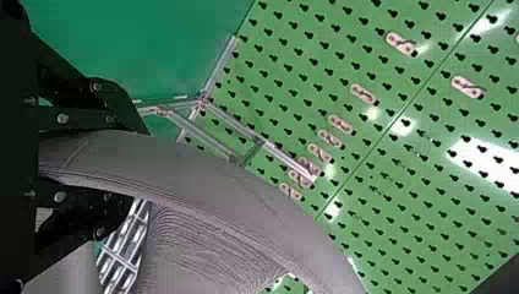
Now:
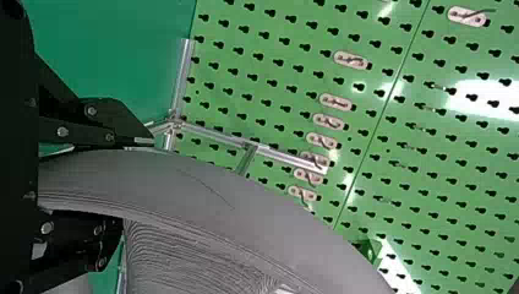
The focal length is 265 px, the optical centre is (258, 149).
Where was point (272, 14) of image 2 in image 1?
[310, 36]
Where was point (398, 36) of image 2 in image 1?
[407, 86]
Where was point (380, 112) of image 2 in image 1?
[374, 143]
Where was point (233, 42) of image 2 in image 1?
[270, 49]
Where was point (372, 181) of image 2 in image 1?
[351, 198]
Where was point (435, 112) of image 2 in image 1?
[418, 156]
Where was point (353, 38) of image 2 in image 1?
[369, 76]
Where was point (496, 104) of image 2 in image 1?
[469, 165]
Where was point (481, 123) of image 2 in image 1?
[453, 176]
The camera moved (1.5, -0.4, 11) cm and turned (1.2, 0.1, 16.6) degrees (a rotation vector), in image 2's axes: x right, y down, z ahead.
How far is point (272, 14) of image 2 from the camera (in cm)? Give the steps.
Match in image 1: (310, 36)
Lens distortion: small
With the camera's turn undone = (310, 36) rotated by (-1.2, -0.1, -16.6) degrees = (276, 33)
Parallax in y = 33 - 14 = 19 px
Pixels from centre = 33 - 149 = -116 px
Depth = (focal length * move down - pixels from centre * move ahead) / parallax = (265 * (-0.4) - (-116) * 11) / 19 = (-106 - (-1276)) / 19 = 1170 / 19 = 61.6 cm
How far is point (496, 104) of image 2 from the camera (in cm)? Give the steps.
Match in image 1: (469, 165)
Lens distortion: small
With the camera's turn undone = (469, 165) rotated by (-1.2, -0.1, -16.6) degrees = (465, 110)
Parallax in x = 465 - 496 = -31 px
Pixels from centre = 465 - 258 = 207 px
Depth = (focal length * move right - pixels from centre * move ahead) / parallax = (265 * 1.5 - 207 * 11) / (-31) = (397.5 - 2277) / (-31) = -1879.5 / (-31) = 60.6 cm
